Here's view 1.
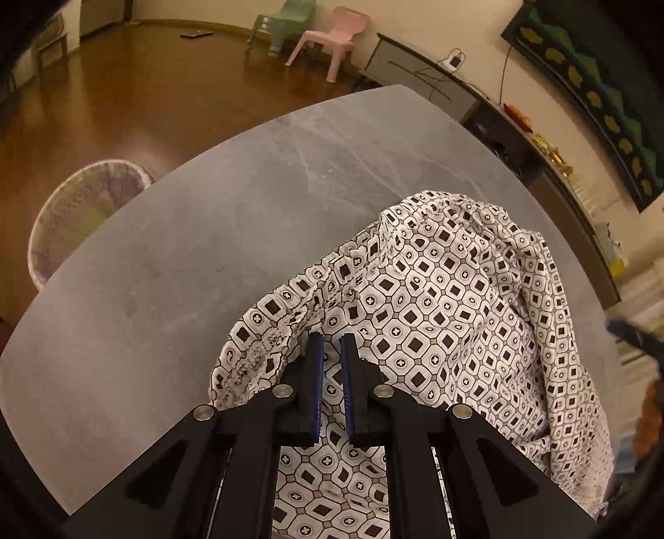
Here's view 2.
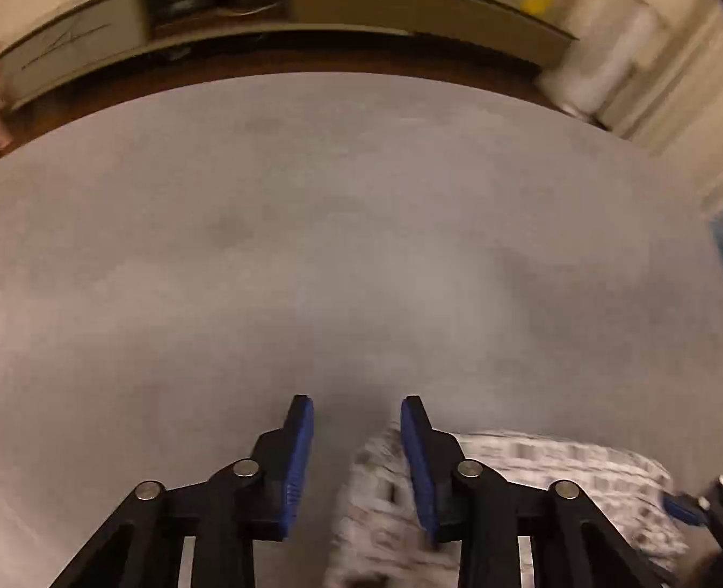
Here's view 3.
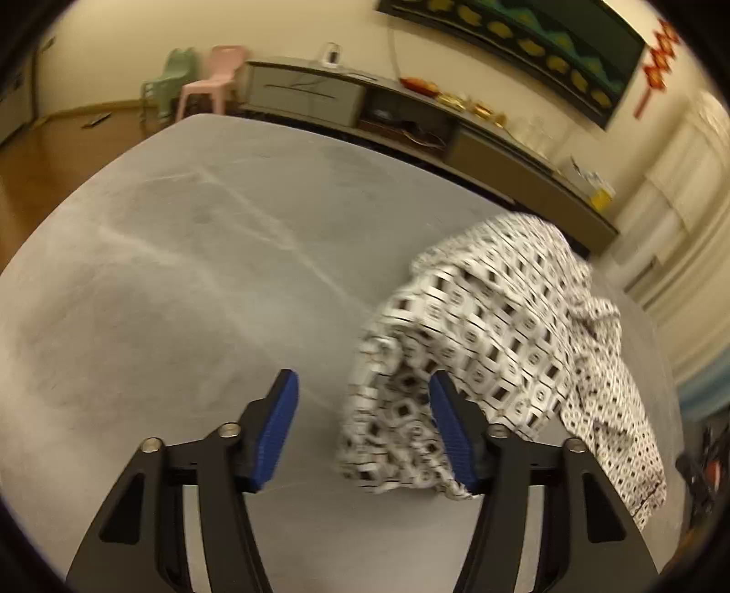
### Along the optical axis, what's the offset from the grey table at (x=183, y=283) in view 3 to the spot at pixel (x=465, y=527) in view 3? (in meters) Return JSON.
{"result_m": -0.059}

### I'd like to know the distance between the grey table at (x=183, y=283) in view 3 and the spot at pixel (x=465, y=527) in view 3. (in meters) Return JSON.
{"result_m": 0.281}

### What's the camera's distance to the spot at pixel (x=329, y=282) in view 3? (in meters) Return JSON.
{"result_m": 0.232}

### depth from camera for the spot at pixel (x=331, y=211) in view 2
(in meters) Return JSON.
{"result_m": 0.184}

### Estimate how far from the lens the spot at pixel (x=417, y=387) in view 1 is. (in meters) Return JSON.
{"result_m": 0.134}

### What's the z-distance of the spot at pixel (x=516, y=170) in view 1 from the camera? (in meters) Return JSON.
{"result_m": 1.126}

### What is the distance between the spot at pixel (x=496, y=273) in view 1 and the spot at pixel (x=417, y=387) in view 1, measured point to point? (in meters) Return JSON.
{"result_m": 0.124}

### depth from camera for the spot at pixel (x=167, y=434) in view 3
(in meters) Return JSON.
{"result_m": 0.131}

